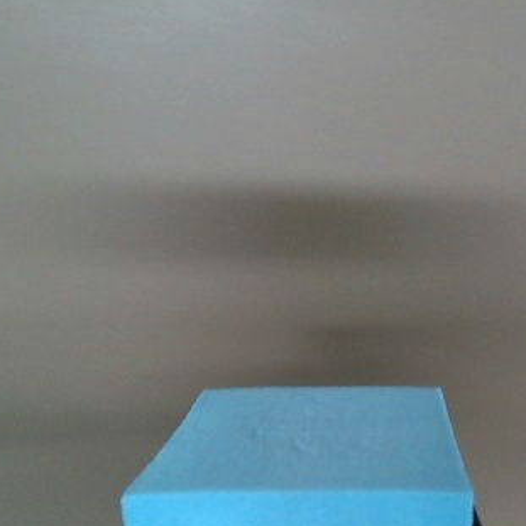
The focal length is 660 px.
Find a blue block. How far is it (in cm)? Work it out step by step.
Pixel: (296, 521)
Edges: (124, 521), (471, 521)
Apparent span = 471 - 124 = 347 px
Real span ≈ 6.1 cm
Distance = focal length · real span / apparent span = 660 · 6.1 / 347 = 11.6 cm
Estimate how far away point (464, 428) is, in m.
0.32
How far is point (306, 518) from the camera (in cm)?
11.3
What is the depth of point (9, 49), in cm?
24.7
